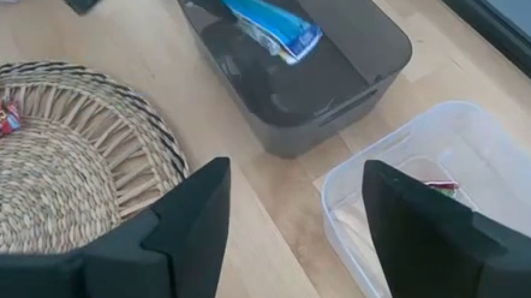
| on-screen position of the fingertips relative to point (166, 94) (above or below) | below |
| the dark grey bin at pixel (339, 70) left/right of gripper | right |
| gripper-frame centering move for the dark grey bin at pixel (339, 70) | right: 0.070 m, then down: 0.038 m |
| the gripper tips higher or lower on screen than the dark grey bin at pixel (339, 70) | lower |
